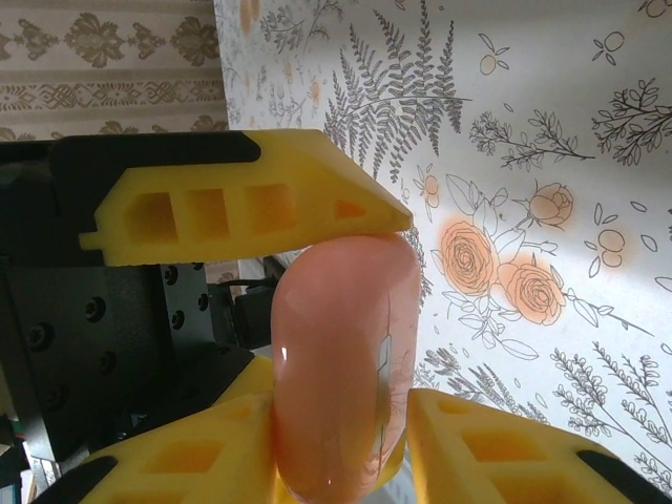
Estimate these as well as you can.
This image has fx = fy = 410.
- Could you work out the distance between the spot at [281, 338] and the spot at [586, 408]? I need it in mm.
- 148 millimeters
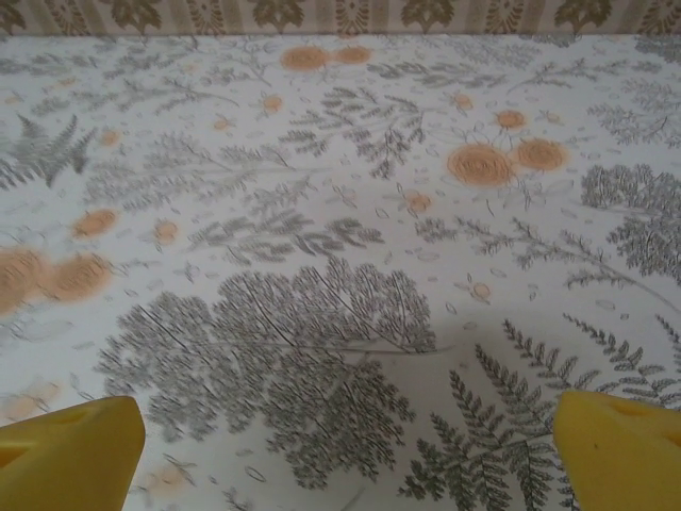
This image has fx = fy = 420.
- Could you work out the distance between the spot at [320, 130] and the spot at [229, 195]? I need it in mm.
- 81 millimeters
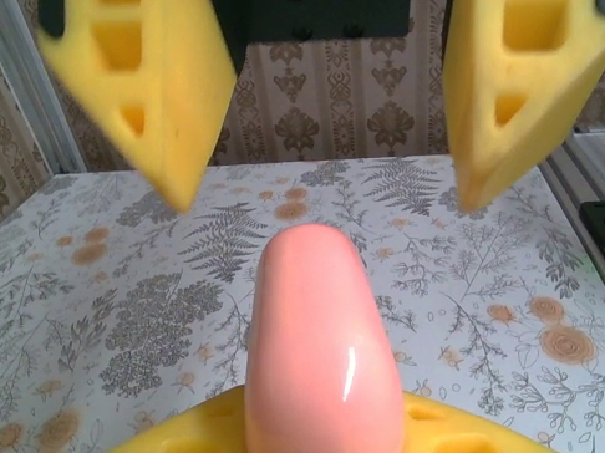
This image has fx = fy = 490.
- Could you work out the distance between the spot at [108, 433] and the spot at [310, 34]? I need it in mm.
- 330 millimeters
